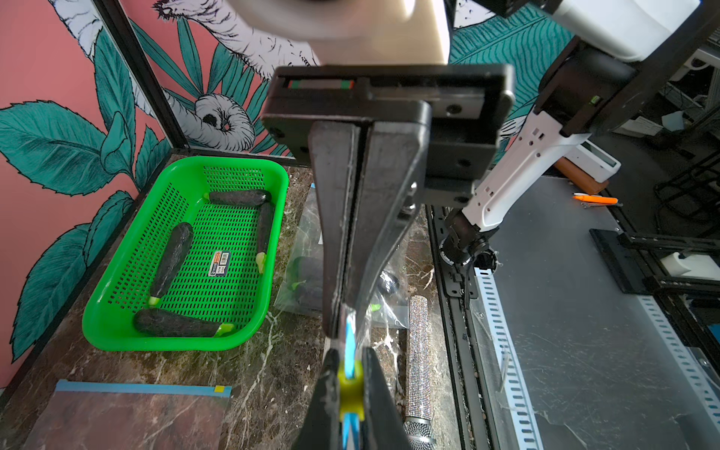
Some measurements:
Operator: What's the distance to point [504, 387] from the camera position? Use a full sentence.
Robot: The range from the camera to point [504, 387] is 0.447 metres.
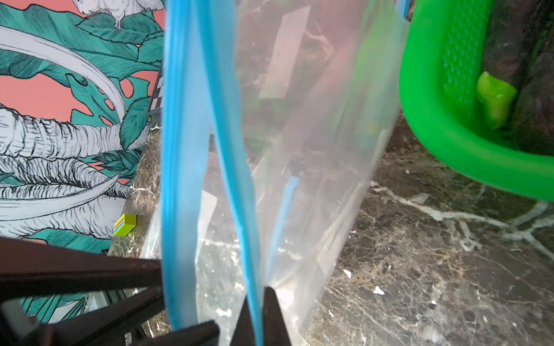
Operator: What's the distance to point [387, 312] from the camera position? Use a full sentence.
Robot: The range from the camera to point [387, 312] is 0.201 metres.
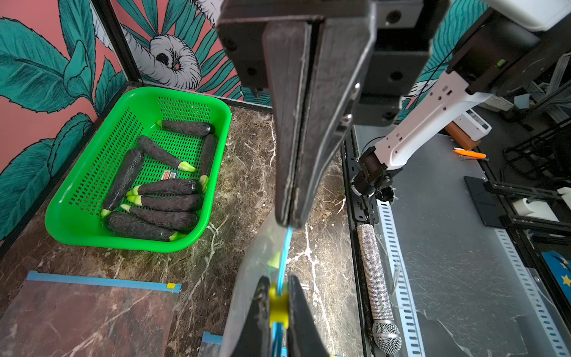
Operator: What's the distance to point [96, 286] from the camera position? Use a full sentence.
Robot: The range from the camera to point [96, 286] is 0.379 metres.
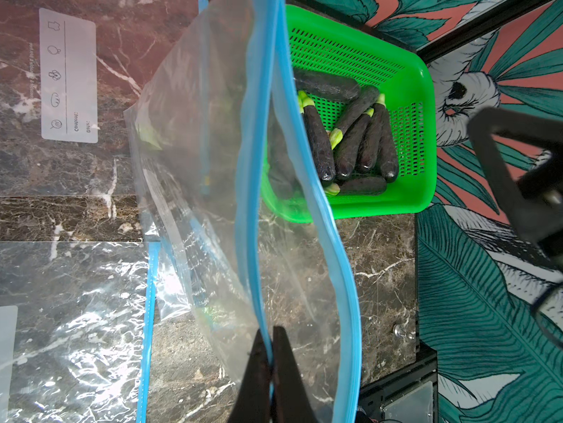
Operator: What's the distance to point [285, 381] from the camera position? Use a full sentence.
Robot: The range from the camera to point [285, 381] is 0.068 metres.
